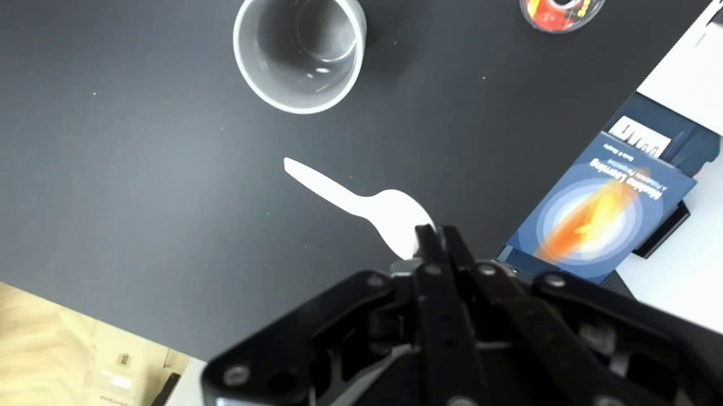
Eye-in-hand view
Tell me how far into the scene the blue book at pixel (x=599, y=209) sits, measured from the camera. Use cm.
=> 69.6 centimetres
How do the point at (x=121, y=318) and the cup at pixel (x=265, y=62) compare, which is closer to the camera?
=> the cup at pixel (x=265, y=62)
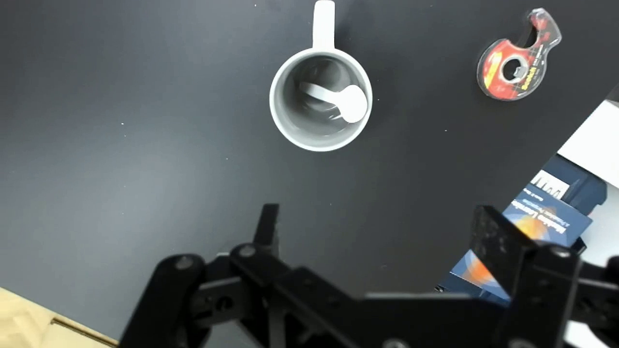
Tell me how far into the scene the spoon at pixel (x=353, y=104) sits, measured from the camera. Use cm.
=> 30.0 centimetres
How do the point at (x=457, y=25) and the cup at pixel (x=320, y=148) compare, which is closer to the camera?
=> the cup at pixel (x=320, y=148)
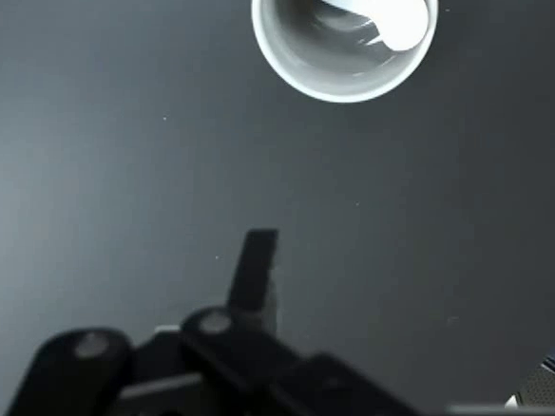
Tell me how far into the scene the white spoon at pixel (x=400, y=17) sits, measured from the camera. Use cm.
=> 32.1 centimetres
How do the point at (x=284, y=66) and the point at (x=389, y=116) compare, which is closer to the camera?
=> the point at (x=284, y=66)
